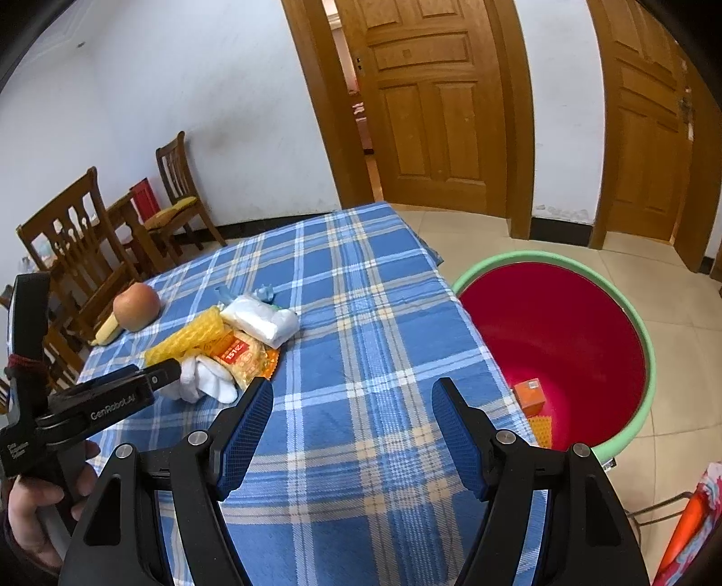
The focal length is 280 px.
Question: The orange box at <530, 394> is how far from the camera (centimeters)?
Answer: about 35.5 centimeters

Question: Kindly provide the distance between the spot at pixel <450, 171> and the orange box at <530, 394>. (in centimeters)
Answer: about 135.5 centimeters

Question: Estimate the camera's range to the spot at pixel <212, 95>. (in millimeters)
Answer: about 1098 millimeters

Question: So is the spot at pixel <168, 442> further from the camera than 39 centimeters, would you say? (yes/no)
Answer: no

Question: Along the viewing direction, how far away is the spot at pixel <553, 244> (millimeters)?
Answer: about 1092 millimeters

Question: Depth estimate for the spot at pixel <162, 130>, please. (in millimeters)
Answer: about 1310 millimeters

